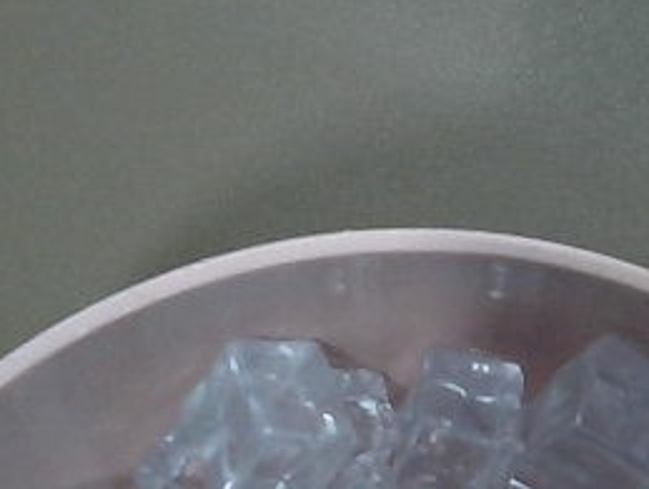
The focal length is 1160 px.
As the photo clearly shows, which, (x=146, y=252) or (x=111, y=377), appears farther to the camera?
(x=146, y=252)

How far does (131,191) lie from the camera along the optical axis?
27.8 cm

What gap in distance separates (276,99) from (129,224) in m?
0.045

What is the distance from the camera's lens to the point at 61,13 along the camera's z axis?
11.24 inches

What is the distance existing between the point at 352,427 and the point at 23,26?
0.450 feet

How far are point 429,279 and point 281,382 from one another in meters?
0.038

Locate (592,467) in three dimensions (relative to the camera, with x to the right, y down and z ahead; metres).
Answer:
(0.048, 0.040, 0.201)

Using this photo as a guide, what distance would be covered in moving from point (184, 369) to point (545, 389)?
0.211 ft

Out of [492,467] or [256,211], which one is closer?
[492,467]

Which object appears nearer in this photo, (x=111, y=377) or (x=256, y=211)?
(x=111, y=377)

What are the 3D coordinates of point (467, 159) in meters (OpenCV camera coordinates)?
(0.033, -0.020, 0.271)

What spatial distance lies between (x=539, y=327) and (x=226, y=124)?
109 mm

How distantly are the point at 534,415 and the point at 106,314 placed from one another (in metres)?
0.080

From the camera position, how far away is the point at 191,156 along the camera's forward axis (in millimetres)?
278

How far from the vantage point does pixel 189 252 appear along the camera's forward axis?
0.901ft

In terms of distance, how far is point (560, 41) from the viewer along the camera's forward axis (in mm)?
272

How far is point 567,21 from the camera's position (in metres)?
0.273

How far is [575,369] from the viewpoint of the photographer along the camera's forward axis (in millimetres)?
201

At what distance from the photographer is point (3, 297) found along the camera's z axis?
0.910ft

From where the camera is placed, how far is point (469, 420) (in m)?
0.211

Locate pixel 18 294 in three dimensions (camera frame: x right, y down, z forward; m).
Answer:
(-0.069, 0.012, 0.277)
